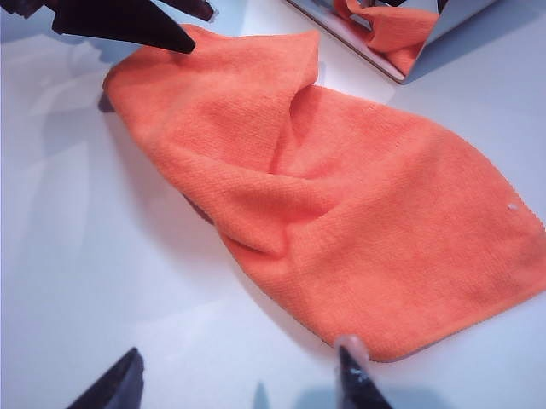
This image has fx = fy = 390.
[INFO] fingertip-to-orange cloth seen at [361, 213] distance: 13.4 cm
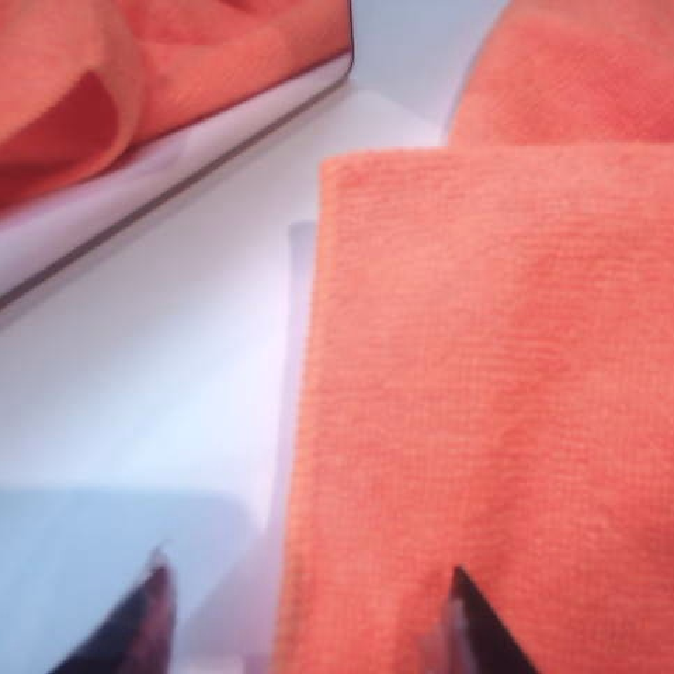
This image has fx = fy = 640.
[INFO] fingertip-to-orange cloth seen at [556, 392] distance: 5.9 cm
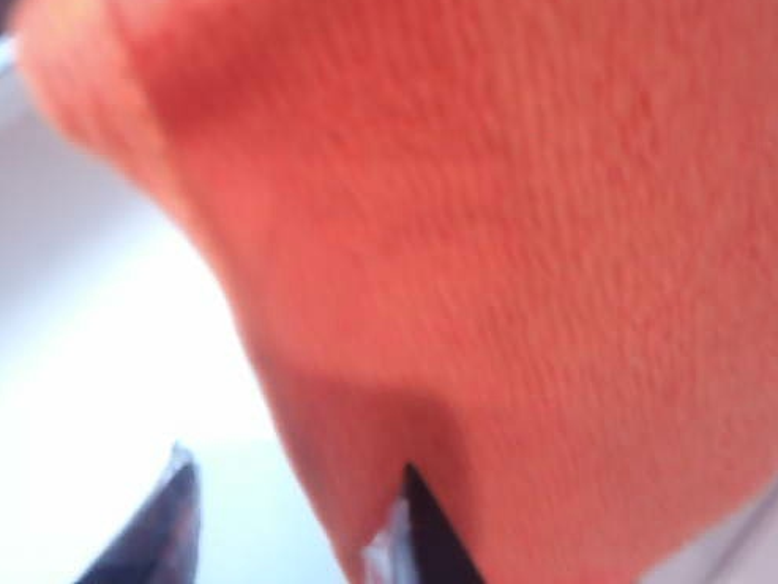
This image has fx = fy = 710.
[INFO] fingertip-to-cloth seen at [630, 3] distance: 7.3 cm
